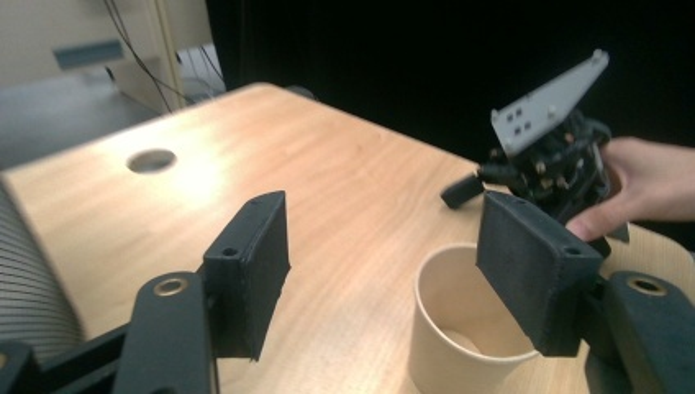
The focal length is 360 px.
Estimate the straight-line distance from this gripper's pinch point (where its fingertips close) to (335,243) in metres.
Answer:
0.211

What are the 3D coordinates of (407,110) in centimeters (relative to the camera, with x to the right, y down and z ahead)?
(21.7, -31.6, 130.2)

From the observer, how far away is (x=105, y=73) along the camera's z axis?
6.628 feet

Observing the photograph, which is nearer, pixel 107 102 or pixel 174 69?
pixel 174 69

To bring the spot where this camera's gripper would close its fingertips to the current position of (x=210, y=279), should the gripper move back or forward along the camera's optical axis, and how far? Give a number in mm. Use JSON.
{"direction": "back", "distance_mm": 44}

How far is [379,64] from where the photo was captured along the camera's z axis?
1.294 metres

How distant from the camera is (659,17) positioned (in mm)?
759

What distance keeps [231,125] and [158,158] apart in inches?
4.21

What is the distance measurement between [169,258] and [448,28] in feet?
3.468

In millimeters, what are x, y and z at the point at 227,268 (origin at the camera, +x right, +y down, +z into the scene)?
(-23, 14, 69)

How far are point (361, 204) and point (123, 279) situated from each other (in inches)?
8.56

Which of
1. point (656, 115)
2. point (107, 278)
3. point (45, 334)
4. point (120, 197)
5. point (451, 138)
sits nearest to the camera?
point (45, 334)

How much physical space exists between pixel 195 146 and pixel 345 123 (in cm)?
19.9

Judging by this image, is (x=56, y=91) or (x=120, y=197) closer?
(x=120, y=197)

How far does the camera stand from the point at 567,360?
250mm

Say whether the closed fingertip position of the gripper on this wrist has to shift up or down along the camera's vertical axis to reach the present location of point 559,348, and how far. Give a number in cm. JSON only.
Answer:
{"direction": "down", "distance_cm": 2.4}

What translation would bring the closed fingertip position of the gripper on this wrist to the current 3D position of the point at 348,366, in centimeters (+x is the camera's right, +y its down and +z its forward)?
(-0.9, 10.5, 12.2)

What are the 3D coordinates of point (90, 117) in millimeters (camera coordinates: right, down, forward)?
(-1204, -374, 1653)

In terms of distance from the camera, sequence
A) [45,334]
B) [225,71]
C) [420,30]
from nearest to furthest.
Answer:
[45,334]
[420,30]
[225,71]

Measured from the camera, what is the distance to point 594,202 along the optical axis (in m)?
0.250

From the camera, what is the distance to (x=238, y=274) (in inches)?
2.71

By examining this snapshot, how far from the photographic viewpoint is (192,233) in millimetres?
318

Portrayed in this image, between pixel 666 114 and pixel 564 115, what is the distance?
83.4cm

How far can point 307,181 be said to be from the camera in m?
0.391

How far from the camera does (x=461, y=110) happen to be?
3.798 ft

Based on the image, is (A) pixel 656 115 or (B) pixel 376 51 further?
(B) pixel 376 51

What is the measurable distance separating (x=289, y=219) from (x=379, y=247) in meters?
0.090
